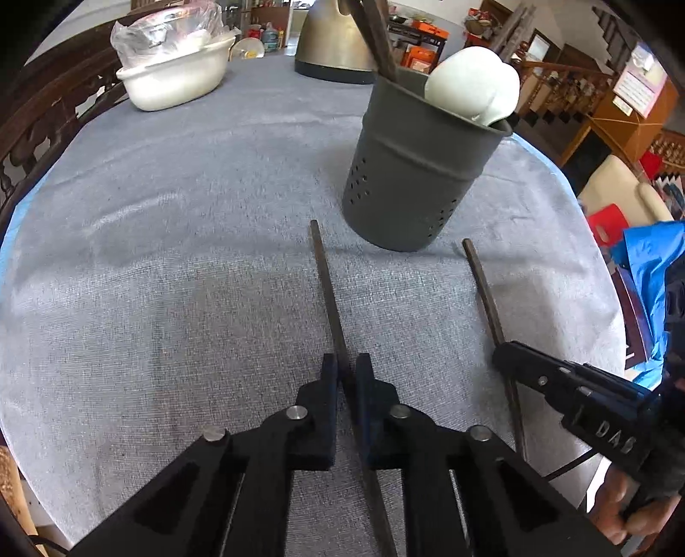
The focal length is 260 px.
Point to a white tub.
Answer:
(175,81)

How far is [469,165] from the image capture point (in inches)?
4.29

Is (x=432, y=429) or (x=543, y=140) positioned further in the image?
(x=543, y=140)

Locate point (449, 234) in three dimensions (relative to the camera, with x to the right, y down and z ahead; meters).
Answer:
(0.090, -0.050, 0.201)

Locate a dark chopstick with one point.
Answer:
(327, 291)

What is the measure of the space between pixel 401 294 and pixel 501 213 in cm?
17.6

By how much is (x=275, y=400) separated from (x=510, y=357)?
134mm

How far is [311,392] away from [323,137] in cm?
24.4

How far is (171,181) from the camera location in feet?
0.581

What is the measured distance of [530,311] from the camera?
0.183 m

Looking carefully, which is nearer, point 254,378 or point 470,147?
point 470,147

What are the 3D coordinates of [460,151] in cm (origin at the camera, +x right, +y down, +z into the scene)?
(5.6, -6.7, 10.1)

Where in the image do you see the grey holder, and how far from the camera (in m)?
[410, 171], 0.119 m

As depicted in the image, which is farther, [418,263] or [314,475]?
[418,263]

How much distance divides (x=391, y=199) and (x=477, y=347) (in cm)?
11.0

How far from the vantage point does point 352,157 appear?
8.90 inches

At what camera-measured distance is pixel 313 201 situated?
0.189 metres

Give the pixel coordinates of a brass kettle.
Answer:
[334,38]

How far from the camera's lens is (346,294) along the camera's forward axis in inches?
6.21

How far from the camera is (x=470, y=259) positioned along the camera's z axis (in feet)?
0.622

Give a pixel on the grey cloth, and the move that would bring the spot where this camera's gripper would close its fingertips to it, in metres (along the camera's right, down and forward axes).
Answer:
[171,256], offset (-0.113, -0.059, 0.016)

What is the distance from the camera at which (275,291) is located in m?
0.150
